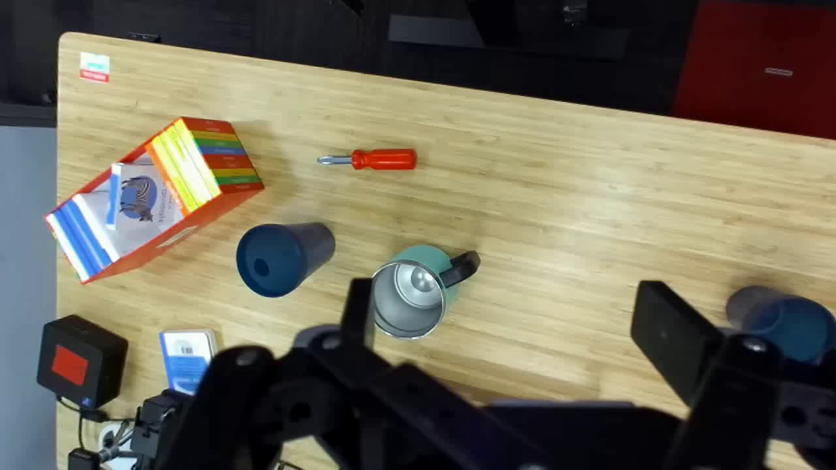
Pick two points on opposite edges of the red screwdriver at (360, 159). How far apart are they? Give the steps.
Real span ≈ 13.3 cm
Edges: (317, 159), (416, 159)
Span in the image = 416 − 317 = 99 px
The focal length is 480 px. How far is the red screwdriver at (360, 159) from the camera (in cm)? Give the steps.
Distance from the camera = focal length × real span ÷ span in the image = 480 × 13.3 ÷ 99 = 64.5 cm
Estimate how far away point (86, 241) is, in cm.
65.8
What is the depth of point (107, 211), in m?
0.639
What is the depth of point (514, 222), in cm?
58.8
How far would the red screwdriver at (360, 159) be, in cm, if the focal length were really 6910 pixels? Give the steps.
Distance from the camera = focal length × real span ÷ span in the image = 6910 × 13.3 ÷ 99 = 928.3 cm
